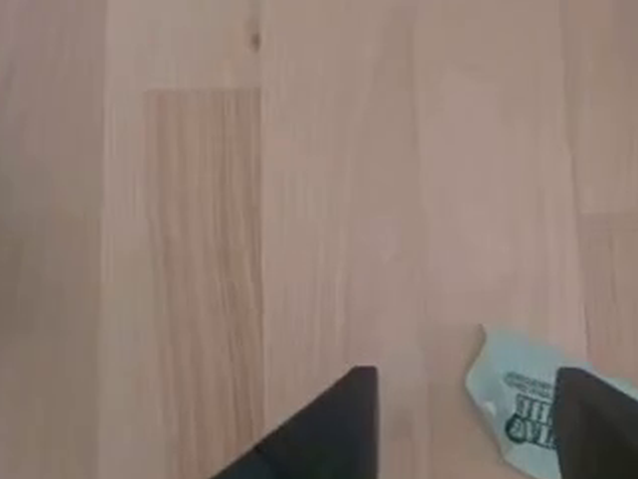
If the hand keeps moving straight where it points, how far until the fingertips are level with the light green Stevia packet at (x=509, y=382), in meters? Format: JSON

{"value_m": 0.067}

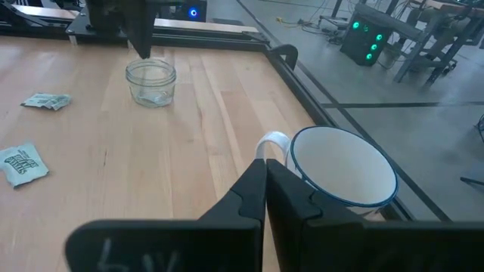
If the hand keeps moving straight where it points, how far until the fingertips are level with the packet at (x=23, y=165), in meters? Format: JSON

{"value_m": 0.138}

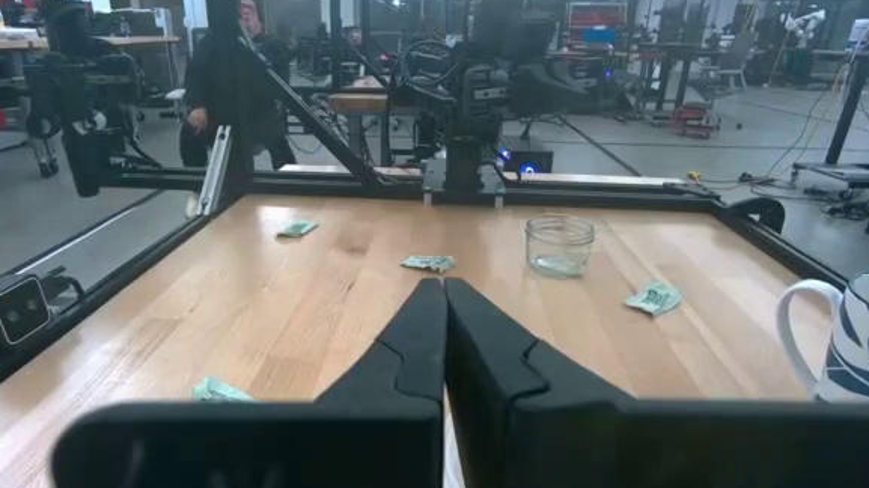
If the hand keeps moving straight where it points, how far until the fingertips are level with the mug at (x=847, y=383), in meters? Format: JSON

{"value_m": 0.135}

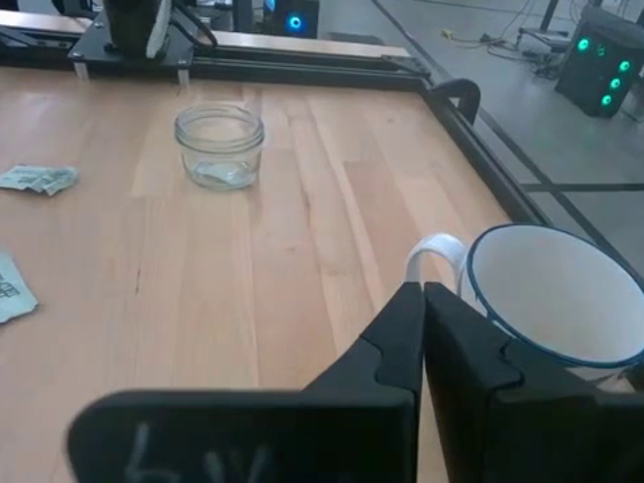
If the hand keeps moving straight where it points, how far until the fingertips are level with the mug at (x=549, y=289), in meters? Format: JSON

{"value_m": 0.095}

